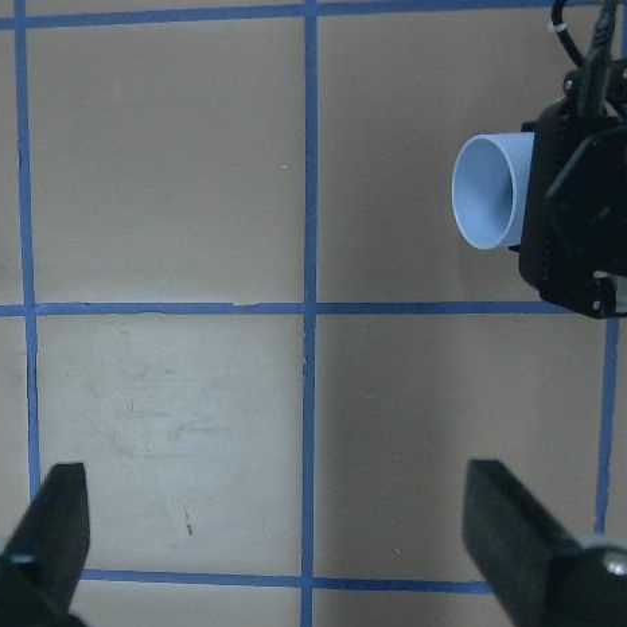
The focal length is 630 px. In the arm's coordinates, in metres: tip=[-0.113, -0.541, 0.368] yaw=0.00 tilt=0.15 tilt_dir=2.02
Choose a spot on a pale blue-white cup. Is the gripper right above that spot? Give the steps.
Pale blue-white cup: pixel (493, 164)
Where the gripper would land: (283, 334)
Offset right in the image: about 0.143 m
Offset up in the image: about 0.123 m
Image right, in the arm's axes = (cos(yaw), sin(yaw)) = (cos(0.00), sin(0.00)) = (1.000, 0.000)
Image up, in the arm's axes = (-sin(yaw), cos(yaw)) = (0.000, 1.000)
Move = offset right * image right + offset up * image up = 0.143 * (1.000, 0.000) + 0.123 * (0.000, 1.000) = (0.143, 0.123) m
New position = tip + move = (-0.113, -0.541) + (0.143, 0.123) = (0.030, -0.418) m
Distance to move = sqrt(0.143^2 + 0.123^2) = 0.189 m
Lined up (within 0.02 m)? 0.189 >= 0.02, so no
